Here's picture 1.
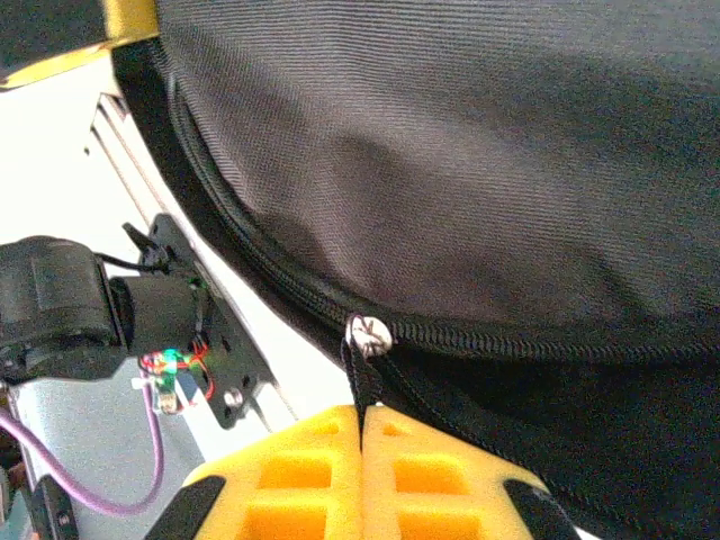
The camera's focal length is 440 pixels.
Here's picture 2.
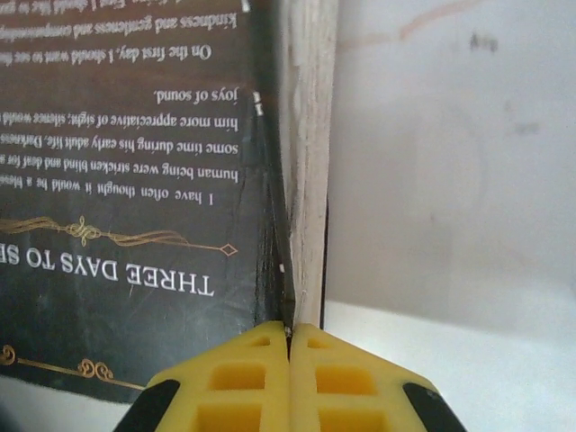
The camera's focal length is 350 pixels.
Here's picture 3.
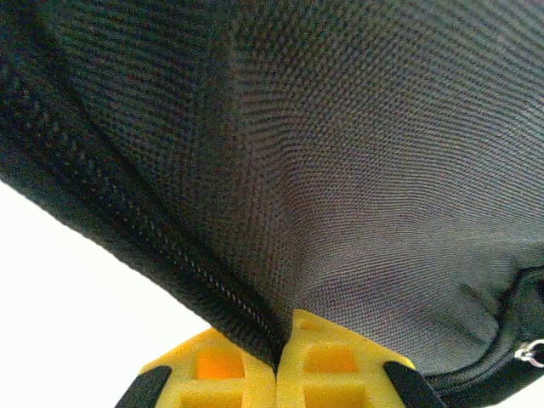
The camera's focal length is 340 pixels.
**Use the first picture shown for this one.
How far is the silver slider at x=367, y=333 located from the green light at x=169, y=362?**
29.4 cm

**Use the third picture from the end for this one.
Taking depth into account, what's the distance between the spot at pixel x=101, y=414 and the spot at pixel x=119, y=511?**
21.7 cm

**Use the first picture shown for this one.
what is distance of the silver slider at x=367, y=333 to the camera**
11.1 cm

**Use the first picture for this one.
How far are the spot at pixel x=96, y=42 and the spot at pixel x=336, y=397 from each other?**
21.0 cm

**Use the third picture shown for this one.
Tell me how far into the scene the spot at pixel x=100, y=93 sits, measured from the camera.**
5.7 cm

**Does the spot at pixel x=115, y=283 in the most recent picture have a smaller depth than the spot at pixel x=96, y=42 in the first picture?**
no

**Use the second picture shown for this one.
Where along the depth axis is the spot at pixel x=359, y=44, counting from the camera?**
9.1 cm

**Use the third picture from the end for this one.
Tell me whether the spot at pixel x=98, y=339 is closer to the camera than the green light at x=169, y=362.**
yes

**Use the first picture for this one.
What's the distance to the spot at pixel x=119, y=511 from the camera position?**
32.2 cm

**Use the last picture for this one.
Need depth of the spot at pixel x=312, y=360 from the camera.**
7.1 cm

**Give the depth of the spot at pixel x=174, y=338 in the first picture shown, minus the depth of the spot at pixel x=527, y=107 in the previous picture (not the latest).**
24.7 cm

